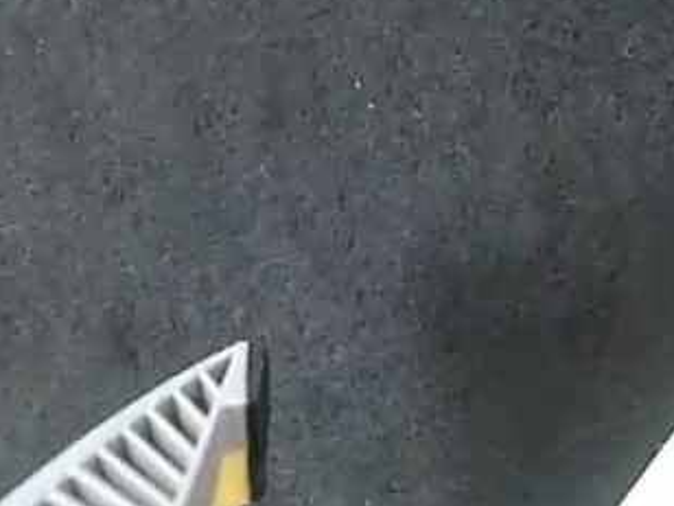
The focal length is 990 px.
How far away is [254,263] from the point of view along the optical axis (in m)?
0.17

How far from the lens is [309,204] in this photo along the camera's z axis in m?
0.16

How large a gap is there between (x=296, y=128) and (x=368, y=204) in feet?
0.06

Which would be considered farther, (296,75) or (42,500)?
(296,75)

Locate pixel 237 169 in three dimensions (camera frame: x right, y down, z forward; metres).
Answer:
(-0.017, -0.014, 0.167)

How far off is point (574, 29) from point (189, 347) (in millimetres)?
80

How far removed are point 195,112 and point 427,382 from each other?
0.06 metres

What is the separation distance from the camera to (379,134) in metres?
0.16

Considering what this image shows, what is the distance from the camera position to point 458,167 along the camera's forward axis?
0.16 m

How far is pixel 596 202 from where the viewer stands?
0.490 feet

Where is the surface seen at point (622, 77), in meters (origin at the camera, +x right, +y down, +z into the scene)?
(0.043, -0.026, 0.149)

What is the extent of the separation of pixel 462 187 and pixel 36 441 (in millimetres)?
87

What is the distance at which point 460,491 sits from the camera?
0.15 meters

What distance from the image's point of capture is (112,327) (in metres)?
0.17

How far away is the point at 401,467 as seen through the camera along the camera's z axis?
156 mm

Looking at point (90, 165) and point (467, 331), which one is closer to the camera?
point (467, 331)

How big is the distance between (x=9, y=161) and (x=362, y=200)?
67mm

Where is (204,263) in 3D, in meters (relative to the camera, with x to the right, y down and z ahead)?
(-0.022, 0.002, 0.167)

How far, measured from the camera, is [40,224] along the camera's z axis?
0.18 meters

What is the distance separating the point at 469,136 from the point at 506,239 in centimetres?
1.7

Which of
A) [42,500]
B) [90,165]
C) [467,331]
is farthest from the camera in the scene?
[90,165]

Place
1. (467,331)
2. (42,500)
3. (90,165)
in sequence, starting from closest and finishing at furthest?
(42,500)
(467,331)
(90,165)

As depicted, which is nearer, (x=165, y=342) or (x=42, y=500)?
(x=42, y=500)
